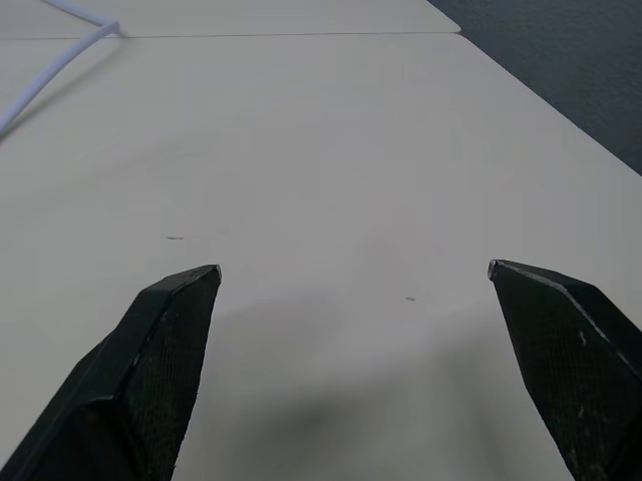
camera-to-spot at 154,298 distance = 2.9in
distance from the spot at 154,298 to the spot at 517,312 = 3.0in
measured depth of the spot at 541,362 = 3.1in
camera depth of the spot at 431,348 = 5.3in
